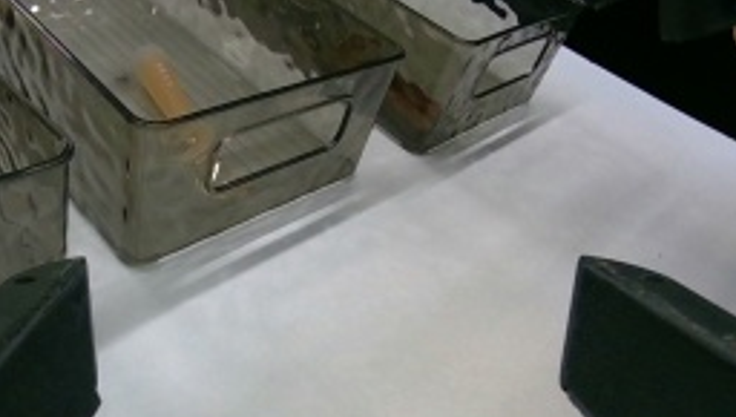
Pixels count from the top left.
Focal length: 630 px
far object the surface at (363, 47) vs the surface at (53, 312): The surface at (363, 47)
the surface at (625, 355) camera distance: 3.6 inches
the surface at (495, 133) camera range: 17.4 inches
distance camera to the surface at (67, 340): 3.0 inches
